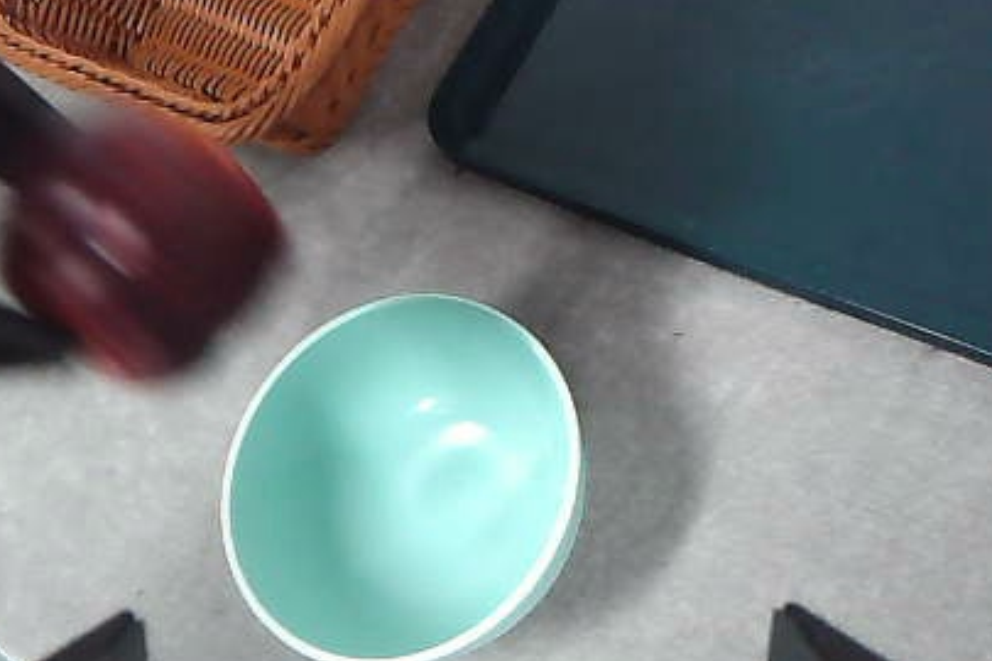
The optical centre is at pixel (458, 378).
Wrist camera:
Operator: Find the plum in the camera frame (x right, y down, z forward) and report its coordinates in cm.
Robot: (-5.8, -2.4, 19.9)
